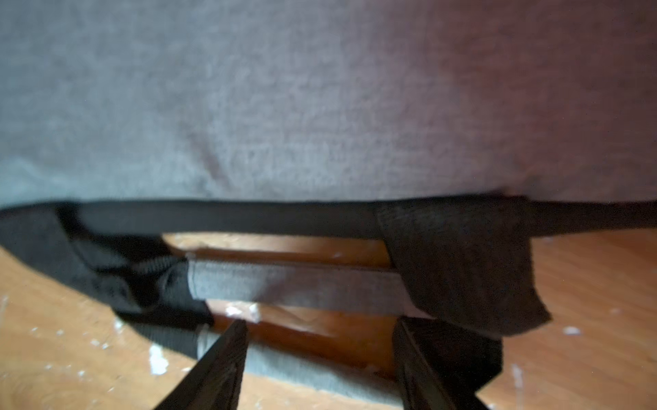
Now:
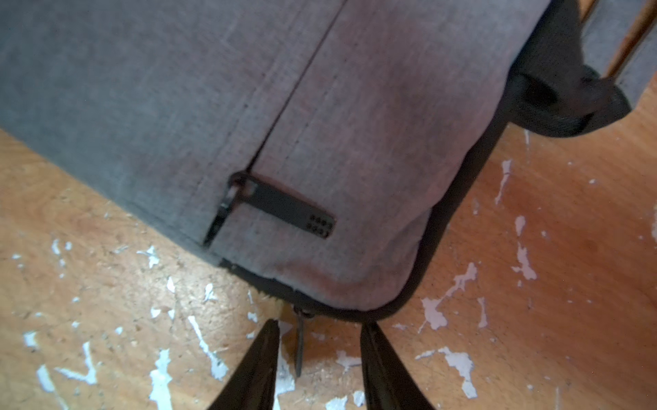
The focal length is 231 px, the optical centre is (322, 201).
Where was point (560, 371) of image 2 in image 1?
out of view
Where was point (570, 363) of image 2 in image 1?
out of view
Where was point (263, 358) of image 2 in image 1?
on the gripper
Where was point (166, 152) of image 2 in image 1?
out of view
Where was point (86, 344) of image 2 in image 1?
out of view
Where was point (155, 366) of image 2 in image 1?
out of view
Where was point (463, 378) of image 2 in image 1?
out of view
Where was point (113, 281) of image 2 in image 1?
out of view
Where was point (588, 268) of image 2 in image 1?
out of view
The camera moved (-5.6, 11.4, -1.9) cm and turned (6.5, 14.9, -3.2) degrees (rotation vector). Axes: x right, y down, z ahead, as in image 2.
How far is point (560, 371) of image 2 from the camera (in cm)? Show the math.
In image 1: out of view, so can't triangulate
Estimated depth ≈ 12.5 cm
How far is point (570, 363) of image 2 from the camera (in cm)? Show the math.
In image 1: out of view, so can't triangulate
Estimated depth ≈ 12.5 cm
